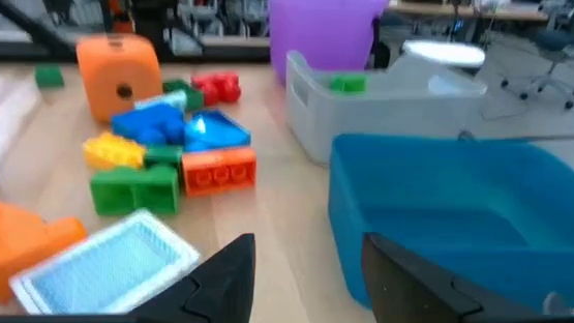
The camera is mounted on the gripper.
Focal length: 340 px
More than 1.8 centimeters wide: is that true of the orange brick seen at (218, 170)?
yes
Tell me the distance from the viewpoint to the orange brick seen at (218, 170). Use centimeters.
Estimated at 29.2 centimeters.
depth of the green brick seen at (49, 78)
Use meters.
Somewhere near 0.451 meters.
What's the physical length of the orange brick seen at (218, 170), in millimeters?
I make the orange brick seen at (218, 170) about 63 millimeters.
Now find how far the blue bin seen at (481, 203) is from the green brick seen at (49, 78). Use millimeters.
544 millimeters
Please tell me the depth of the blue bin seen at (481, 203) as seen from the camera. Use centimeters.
Roughly 30.9 centimeters from the viewpoint.
